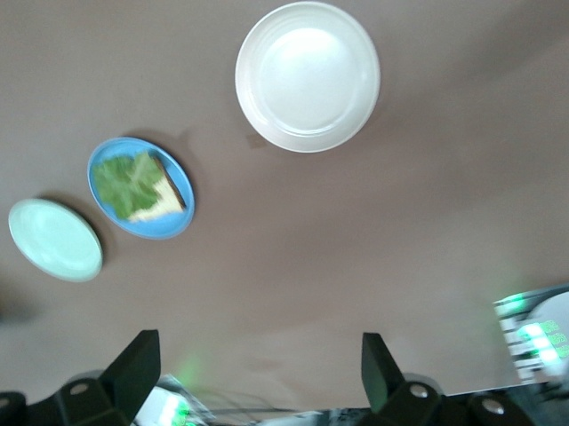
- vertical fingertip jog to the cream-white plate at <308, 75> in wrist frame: 21.8cm up
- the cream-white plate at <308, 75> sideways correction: 4.6cm to the right
